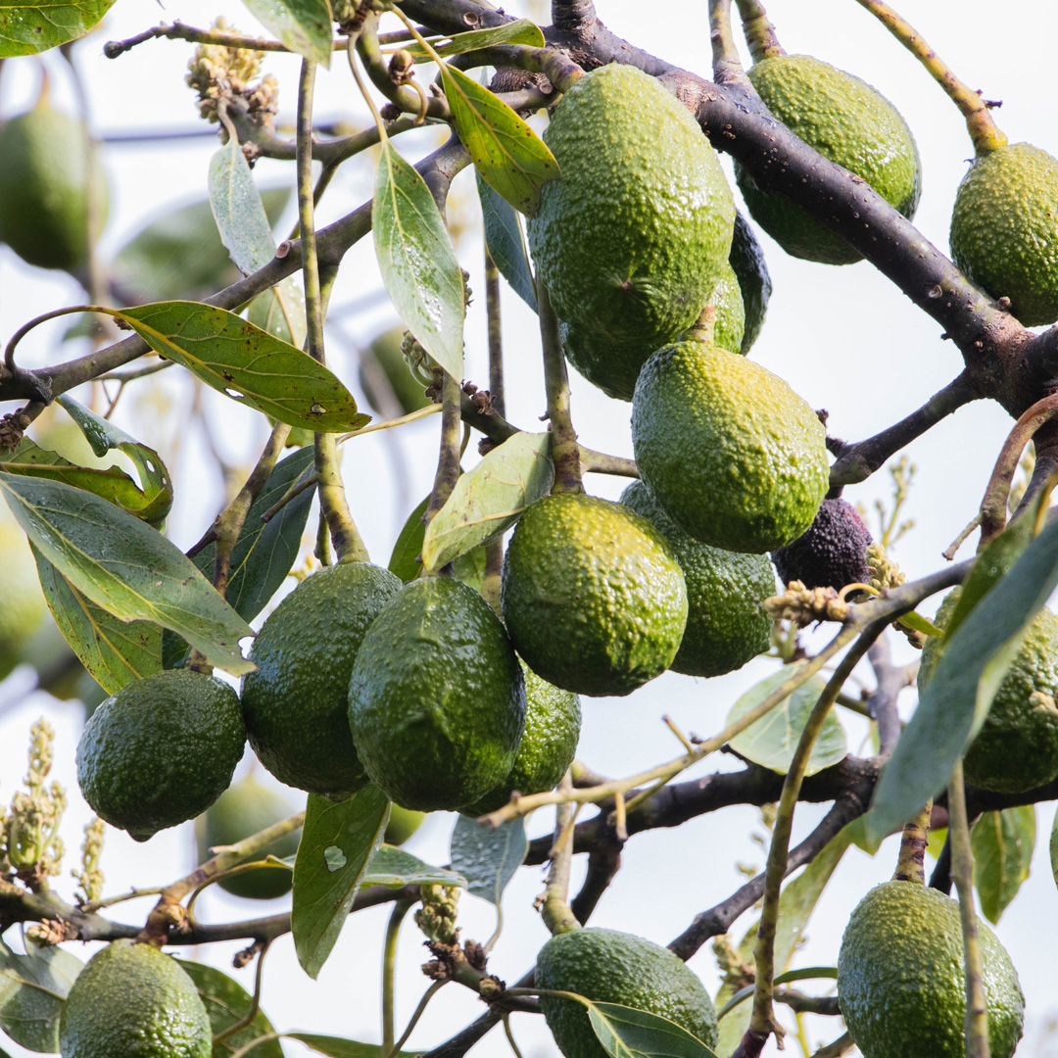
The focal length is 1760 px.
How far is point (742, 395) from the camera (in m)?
0.605
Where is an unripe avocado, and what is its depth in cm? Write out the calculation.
Pixel: (630, 212)
Edges: (623, 66), (640, 354)
Apparent size = √((640 − 623)² + (354 − 66)²) = 289 px
Real size ≈ 10.0 cm
Depth = focal length × real size / apparent size = 1760 × 10.0 / 289 = 60.9 cm
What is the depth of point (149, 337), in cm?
66.7
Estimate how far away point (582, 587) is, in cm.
57.3
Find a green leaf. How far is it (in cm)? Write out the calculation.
Pixel: (247, 362)
Edges: (121, 310), (365, 422)
Apparent size = √((365 − 121)² + (422 − 310)²) = 268 px
Real size ≈ 10.0 cm
Depth = focal length × real size / apparent size = 1760 × 10.0 / 268 = 65.7 cm
